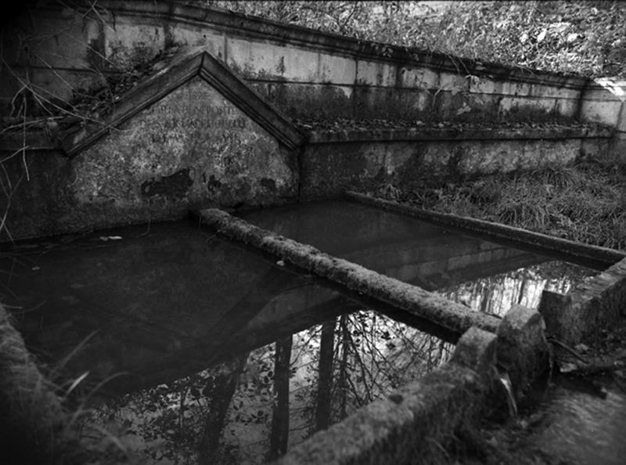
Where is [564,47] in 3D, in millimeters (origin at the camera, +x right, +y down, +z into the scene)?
(5136, -3778, 9430)

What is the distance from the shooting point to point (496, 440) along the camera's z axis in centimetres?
171

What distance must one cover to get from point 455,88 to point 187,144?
166 inches

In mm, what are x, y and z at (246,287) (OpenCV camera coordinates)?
(-445, 367, 3072)

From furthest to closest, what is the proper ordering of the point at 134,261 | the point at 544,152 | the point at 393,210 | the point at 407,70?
1. the point at 544,152
2. the point at 407,70
3. the point at 393,210
4. the point at 134,261

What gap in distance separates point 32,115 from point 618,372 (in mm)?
4339

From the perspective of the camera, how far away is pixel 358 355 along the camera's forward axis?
2430 mm

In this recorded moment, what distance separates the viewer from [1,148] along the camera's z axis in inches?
128

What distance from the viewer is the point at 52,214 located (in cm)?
363

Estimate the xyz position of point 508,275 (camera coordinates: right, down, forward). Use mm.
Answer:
(1555, 346, 3680)

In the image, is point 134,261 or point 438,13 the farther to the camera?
point 438,13

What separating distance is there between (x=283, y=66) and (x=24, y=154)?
112 inches

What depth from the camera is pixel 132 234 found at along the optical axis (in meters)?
3.89

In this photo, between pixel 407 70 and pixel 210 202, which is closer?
pixel 210 202

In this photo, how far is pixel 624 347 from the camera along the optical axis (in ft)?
8.11

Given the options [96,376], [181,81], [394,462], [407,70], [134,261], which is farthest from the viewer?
[407,70]

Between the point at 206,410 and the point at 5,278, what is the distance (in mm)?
1770

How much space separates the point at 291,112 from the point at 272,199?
1115 mm

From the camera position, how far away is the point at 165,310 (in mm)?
2711

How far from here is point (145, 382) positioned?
2094mm

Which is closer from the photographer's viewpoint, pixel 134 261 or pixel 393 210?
pixel 134 261

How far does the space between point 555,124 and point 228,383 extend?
816 centimetres

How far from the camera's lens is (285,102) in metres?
5.32
